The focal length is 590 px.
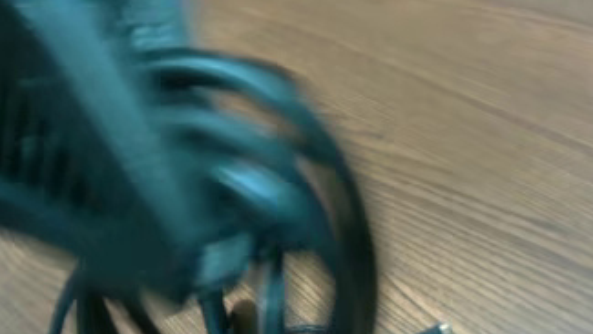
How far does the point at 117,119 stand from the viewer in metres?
0.075

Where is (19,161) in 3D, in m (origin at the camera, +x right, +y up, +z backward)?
(-0.043, 0.001, -0.090)

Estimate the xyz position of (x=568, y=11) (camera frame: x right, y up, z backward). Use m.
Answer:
(0.292, 0.165, -0.662)

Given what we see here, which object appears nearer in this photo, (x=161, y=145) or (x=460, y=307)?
(x=161, y=145)

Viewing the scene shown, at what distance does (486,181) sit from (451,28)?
237 mm

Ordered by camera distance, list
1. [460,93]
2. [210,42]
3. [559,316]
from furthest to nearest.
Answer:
[210,42], [460,93], [559,316]

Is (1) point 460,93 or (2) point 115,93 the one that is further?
(1) point 460,93

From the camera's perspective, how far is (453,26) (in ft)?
2.267

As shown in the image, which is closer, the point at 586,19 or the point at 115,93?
the point at 115,93

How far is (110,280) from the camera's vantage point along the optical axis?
0.271ft

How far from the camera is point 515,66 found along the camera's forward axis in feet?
2.043

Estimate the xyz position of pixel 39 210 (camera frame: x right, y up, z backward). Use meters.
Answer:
(-0.039, -0.007, -0.087)

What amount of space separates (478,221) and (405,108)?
159mm

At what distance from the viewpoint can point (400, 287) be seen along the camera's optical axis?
460mm

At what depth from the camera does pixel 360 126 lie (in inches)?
23.52

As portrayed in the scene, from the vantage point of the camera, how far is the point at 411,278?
1.521ft

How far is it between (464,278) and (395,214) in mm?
84

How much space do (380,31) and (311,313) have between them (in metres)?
0.380

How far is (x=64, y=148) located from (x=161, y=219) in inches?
0.78

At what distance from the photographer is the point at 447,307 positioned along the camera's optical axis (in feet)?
1.443

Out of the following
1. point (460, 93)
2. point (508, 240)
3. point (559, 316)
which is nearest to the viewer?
point (559, 316)

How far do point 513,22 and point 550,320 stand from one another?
0.375 m

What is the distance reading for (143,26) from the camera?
0.087 m
